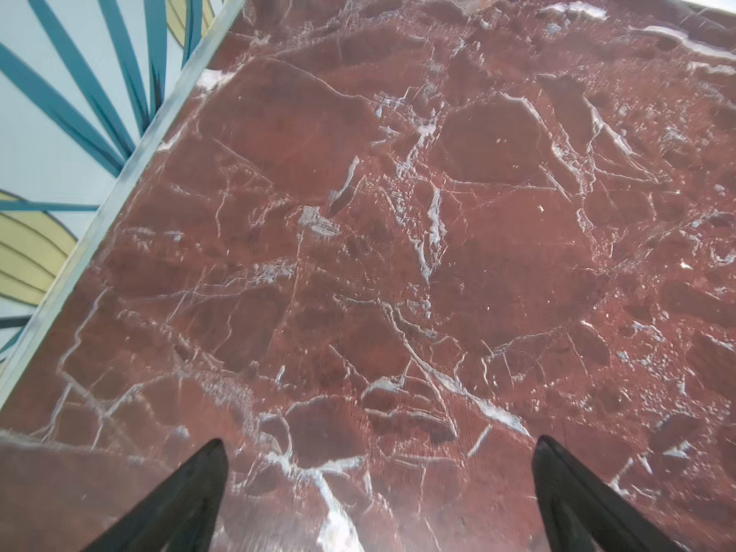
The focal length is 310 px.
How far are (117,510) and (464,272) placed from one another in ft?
0.809

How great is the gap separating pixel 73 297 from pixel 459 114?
0.304m

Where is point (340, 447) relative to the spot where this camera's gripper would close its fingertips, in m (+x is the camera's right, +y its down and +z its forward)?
(-0.020, 0.046, 0.091)

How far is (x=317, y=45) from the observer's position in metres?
0.265

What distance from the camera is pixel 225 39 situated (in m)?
0.271

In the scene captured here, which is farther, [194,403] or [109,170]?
[109,170]

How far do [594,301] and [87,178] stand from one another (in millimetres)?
407

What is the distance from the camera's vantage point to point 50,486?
0.188 metres

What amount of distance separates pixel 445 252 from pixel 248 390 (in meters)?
0.154

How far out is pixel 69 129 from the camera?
0.250 meters

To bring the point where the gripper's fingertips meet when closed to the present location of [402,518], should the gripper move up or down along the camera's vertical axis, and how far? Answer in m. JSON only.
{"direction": "down", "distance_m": 0.079}

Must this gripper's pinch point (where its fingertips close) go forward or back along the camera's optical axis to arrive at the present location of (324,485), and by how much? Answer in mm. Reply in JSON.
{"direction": "forward", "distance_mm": 87}

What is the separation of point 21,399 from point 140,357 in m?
0.074

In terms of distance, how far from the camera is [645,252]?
8.14 inches

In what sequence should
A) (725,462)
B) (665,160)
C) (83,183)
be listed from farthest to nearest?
(83,183), (665,160), (725,462)

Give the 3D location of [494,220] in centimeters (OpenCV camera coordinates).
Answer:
(9.1, -3.7, 21.8)

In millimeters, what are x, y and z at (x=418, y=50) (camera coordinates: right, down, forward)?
(44, -178, 259)

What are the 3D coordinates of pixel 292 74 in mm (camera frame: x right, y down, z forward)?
(-62, -157, 258)

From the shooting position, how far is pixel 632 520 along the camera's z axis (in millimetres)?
61

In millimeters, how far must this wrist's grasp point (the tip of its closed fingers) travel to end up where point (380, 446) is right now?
101

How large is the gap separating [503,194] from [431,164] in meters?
0.057

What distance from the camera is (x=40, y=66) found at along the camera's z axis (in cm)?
22.3

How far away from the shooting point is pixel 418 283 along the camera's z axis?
0.209 m

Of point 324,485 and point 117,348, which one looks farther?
point 117,348

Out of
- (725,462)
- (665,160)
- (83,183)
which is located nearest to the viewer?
(725,462)

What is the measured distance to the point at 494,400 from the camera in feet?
0.618

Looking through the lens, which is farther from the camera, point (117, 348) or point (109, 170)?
point (109, 170)
